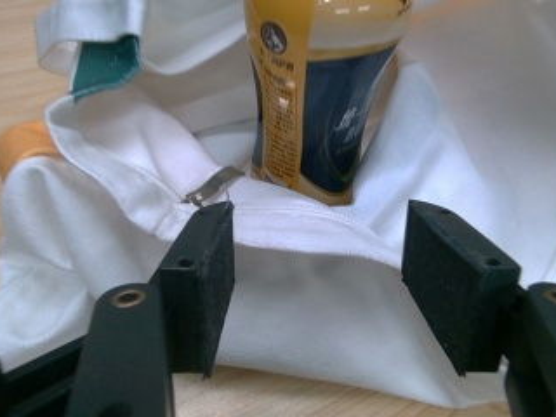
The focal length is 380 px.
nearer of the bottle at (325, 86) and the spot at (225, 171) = bottle at (325, 86)
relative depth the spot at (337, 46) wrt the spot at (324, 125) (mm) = -32
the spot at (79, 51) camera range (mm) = 169
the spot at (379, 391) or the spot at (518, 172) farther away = spot at (518, 172)
